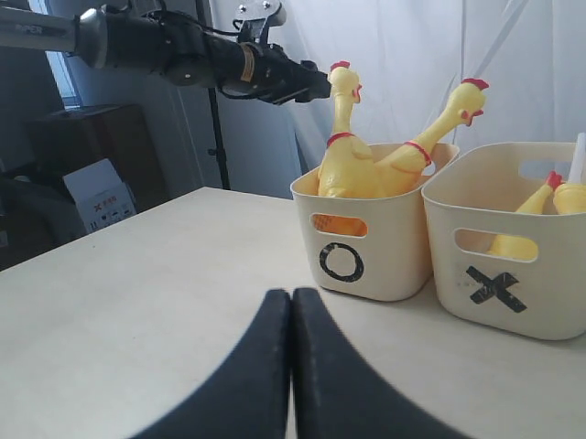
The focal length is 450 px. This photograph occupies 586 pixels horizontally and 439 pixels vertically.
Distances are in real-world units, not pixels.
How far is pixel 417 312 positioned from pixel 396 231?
0.331ft

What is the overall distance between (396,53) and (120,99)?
177.5 cm

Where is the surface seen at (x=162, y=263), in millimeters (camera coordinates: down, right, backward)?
(109, -220, -772)

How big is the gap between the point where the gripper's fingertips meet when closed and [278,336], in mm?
30

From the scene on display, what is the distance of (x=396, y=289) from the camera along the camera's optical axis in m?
0.556

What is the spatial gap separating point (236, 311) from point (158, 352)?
0.352 feet

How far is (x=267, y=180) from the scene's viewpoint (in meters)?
1.527

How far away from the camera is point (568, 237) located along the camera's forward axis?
40.0 cm

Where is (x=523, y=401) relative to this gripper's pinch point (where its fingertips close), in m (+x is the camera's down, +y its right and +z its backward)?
(0.142, 0.201, -0.274)

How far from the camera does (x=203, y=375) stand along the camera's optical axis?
492 millimetres

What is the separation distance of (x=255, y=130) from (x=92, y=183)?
79.6cm

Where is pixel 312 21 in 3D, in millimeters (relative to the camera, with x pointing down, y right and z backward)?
(-402, 48, -1017)

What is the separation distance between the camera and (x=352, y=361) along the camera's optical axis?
3.16 inches

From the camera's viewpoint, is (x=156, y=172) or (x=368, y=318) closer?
(x=368, y=318)

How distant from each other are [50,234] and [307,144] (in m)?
1.373

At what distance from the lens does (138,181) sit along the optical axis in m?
2.162

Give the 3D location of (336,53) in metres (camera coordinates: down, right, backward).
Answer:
(-0.324, 0.099, -0.996)

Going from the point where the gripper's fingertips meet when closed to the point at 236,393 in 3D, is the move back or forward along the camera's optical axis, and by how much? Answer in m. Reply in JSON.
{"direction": "back", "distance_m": 0.049}

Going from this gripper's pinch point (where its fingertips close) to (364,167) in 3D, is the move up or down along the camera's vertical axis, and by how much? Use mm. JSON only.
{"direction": "up", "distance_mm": 76}

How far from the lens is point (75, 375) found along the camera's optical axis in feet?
1.732

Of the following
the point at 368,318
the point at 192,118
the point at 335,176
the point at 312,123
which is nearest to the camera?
the point at 368,318

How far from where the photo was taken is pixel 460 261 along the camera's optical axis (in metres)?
0.473

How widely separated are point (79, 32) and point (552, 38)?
637 mm

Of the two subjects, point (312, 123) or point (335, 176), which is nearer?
point (335, 176)

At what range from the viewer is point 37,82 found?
2261 millimetres

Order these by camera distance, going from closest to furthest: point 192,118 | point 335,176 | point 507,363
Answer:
point 507,363, point 335,176, point 192,118
